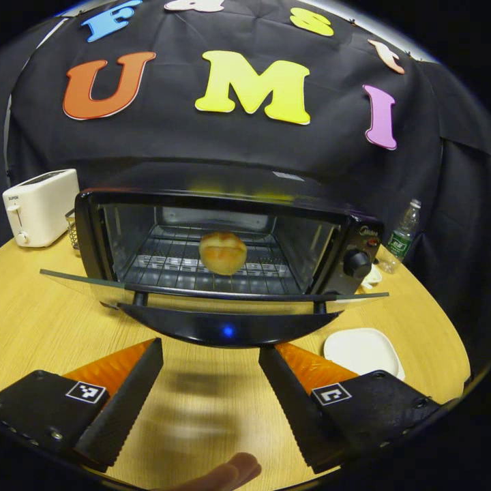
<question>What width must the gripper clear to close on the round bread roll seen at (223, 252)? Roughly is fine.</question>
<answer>6 cm</answer>
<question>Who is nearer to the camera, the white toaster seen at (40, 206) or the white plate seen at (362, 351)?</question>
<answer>the white plate</answer>
